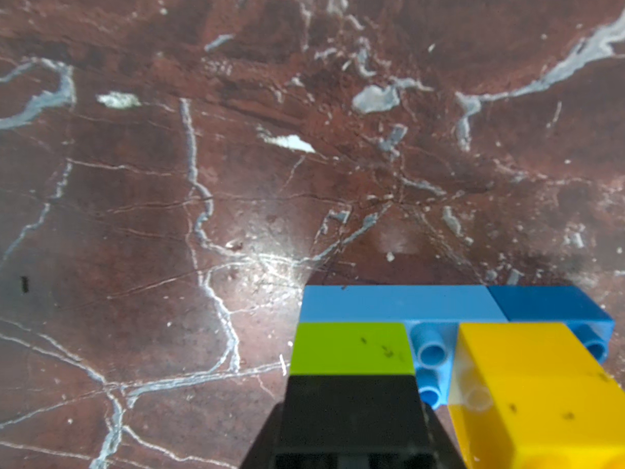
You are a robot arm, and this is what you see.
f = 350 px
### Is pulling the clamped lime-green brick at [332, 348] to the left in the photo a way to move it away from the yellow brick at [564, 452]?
Yes.

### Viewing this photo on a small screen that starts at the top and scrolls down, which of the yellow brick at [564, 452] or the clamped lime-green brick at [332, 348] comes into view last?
The yellow brick.

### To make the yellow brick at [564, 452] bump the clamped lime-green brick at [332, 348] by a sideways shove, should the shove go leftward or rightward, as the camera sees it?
Leftward.

